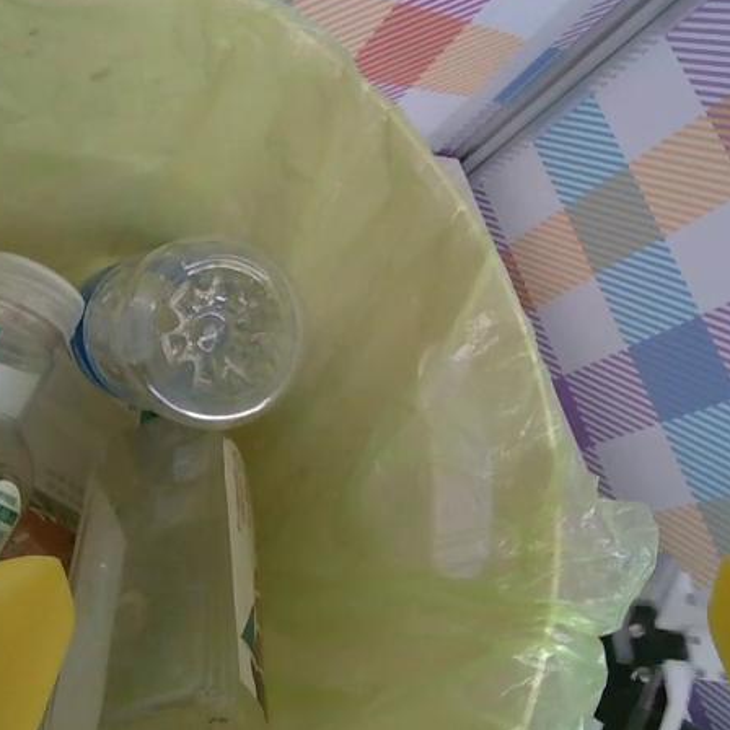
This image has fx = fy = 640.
Prompt: If the gripper moves left in the camera's view, relative to the white cap at [8, 276] is it heading toward it or away from it?
Options: toward it | away from it
Response: toward it

Prompt: Would tapping the white cap at [8, 276] from the right move it closer to the middle of the image?
Options: no | yes
Response: no

